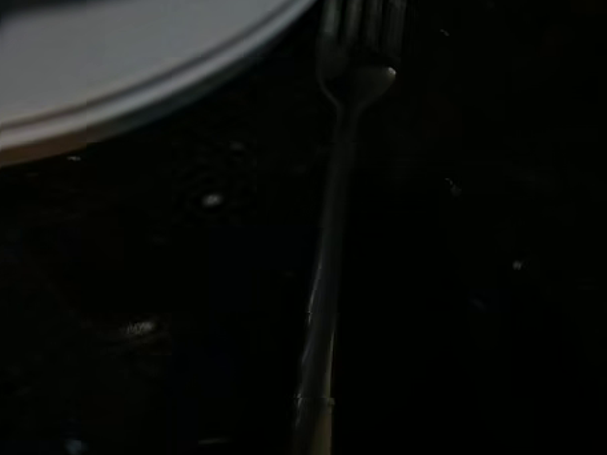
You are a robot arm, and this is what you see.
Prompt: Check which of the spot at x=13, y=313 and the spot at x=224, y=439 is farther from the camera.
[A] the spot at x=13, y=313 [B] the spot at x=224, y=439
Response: A

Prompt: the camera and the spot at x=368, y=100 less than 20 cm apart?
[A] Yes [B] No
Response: A

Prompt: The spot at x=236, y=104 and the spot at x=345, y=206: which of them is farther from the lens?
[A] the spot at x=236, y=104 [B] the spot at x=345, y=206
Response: A

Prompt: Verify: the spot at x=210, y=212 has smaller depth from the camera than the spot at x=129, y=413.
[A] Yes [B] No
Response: B

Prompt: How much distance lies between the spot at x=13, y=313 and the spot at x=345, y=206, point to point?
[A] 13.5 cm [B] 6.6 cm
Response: B

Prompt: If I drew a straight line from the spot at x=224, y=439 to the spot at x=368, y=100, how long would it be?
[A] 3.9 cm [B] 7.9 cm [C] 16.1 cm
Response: B

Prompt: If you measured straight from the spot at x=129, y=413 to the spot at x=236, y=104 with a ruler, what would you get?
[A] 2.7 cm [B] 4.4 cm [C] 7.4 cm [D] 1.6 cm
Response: C

